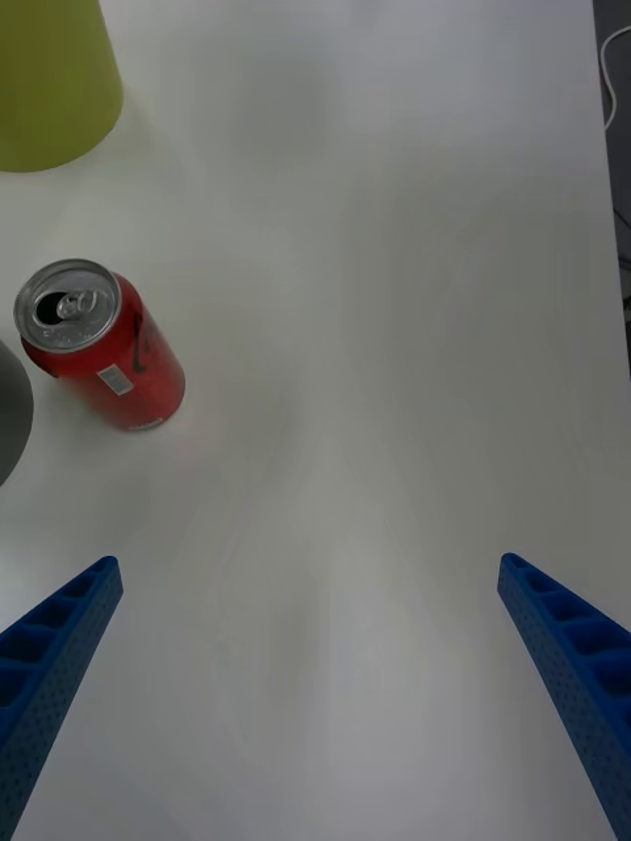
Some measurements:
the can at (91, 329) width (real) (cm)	5.6
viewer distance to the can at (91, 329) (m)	0.258
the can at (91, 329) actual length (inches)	4.8
